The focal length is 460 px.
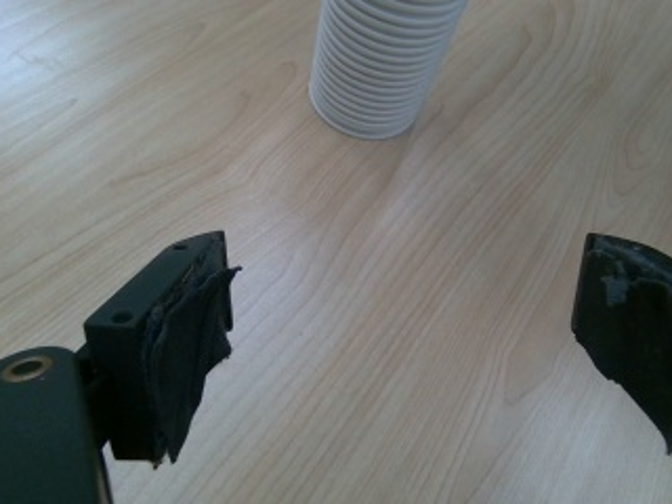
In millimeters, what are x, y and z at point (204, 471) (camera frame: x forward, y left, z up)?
(186, 53, -89)

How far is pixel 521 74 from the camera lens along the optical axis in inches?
13.32

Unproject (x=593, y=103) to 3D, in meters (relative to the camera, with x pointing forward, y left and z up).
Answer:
(0.337, -0.196, 0.113)

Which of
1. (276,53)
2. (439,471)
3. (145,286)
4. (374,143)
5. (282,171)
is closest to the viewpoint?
(145,286)

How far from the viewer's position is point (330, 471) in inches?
7.60

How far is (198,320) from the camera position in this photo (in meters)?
0.082

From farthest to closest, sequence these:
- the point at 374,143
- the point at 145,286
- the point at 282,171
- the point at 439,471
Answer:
1. the point at 374,143
2. the point at 282,171
3. the point at 439,471
4. the point at 145,286

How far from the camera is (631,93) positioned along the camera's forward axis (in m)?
0.352

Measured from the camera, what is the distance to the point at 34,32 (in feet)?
0.915

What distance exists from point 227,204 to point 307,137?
2.63 inches

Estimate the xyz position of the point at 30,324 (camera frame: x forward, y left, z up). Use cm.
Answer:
(20.2, 13.2, -3.1)

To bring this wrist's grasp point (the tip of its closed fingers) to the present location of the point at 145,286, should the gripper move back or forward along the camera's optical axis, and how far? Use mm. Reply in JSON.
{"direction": "back", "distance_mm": 34}

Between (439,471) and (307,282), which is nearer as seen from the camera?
(439,471)

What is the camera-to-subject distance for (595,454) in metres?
0.214

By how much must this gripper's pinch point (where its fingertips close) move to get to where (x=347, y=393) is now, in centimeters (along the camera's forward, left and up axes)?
(9.8, 1.0, -6.3)

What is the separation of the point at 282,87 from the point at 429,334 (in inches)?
7.05

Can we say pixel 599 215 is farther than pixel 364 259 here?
Yes

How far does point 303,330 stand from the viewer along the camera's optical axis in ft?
0.722

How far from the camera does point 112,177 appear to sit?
0.795ft

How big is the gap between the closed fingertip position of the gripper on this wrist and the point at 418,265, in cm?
13.9

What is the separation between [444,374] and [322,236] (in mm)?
95

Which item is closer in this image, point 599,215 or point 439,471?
point 439,471

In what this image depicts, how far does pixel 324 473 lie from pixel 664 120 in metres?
0.361

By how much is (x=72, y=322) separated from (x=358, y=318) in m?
0.129

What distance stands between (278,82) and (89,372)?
256 mm

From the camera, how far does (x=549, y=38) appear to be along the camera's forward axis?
367 millimetres

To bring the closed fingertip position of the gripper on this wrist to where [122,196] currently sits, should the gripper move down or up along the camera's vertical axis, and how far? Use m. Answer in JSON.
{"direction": "up", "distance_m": 0.031}
